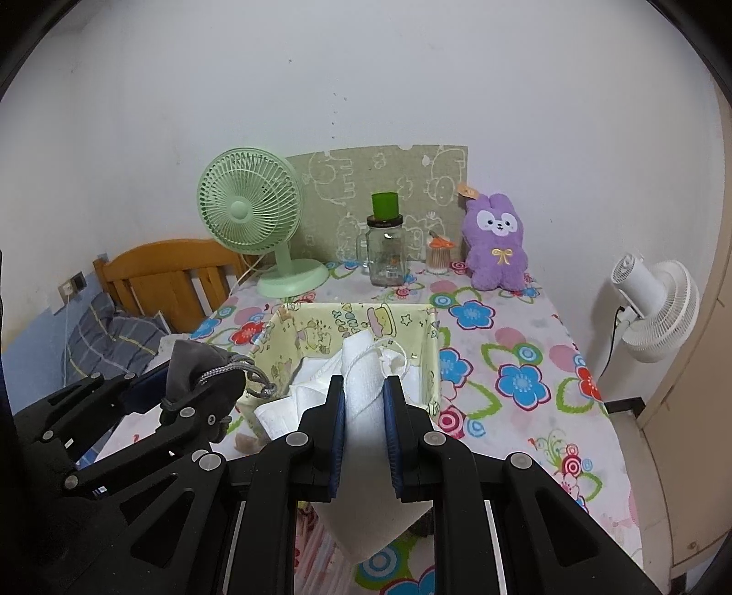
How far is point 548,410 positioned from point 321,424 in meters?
0.328

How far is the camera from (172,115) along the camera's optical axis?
0.527 m

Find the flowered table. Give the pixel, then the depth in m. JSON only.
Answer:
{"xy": [504, 348], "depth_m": 0.389}

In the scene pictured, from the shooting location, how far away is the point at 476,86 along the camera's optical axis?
0.430 m

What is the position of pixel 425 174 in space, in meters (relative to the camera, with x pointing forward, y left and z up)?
(0.574, -0.139, 0.315)

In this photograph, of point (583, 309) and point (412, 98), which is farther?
point (583, 309)

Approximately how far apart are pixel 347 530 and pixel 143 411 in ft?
0.380

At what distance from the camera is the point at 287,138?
566mm

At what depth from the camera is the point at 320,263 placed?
0.673m

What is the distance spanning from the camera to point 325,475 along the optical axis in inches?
2.57

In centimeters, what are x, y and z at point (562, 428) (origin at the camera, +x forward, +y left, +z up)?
(25.6, -24.0, -13.8)

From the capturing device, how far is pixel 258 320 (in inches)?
20.49

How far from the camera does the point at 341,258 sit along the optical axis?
2.378 ft

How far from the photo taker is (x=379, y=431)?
4.04 inches

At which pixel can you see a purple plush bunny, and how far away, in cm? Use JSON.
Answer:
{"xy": [496, 247], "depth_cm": 50.7}

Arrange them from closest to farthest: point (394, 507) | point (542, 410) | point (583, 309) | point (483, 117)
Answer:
point (394, 507) → point (542, 410) → point (483, 117) → point (583, 309)

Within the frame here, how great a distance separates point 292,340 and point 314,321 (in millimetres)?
41

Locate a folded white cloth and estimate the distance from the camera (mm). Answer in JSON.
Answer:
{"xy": [367, 394], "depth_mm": 110}

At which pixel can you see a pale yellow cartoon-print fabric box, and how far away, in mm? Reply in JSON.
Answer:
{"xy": [320, 330], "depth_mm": 366}

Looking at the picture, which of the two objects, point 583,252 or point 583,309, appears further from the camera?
point 583,309

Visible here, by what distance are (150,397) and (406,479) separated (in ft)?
0.433
